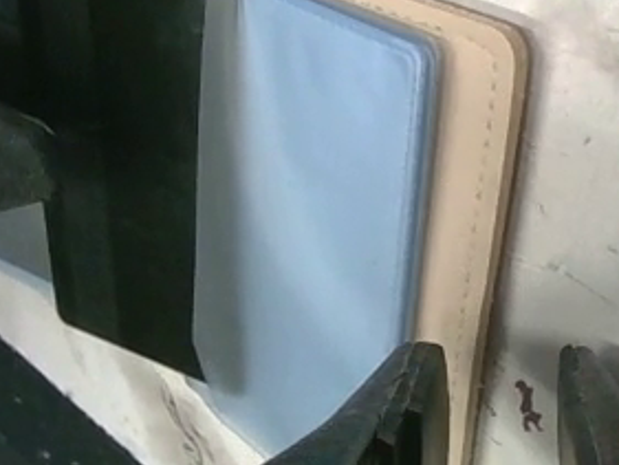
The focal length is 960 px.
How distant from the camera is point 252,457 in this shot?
228 millimetres

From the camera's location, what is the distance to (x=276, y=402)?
199mm

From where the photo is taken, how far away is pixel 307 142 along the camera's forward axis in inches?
6.58

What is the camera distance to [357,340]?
0.567ft

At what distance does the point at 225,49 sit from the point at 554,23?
65mm

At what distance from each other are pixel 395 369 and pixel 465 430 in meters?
0.041

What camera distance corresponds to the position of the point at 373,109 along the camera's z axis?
154 mm

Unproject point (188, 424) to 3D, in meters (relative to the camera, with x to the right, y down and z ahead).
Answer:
(-0.028, 0.047, 0.246)

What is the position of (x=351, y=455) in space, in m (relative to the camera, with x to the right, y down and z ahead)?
(0.005, 0.023, 0.099)

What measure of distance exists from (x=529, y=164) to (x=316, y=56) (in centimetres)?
4.1

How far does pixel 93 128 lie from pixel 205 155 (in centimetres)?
2.9

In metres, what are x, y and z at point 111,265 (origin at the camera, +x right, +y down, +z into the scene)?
(-0.040, 0.007, 0.217)

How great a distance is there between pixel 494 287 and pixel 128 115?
3.25 inches

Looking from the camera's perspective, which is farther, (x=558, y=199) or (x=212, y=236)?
(x=212, y=236)

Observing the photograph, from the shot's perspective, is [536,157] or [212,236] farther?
[212,236]

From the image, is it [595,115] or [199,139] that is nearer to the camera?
[595,115]

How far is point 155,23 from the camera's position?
0.185 m

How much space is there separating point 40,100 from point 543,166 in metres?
0.114

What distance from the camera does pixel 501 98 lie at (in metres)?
0.139

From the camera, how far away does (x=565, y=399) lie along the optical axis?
0.408ft

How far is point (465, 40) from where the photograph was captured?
141 mm
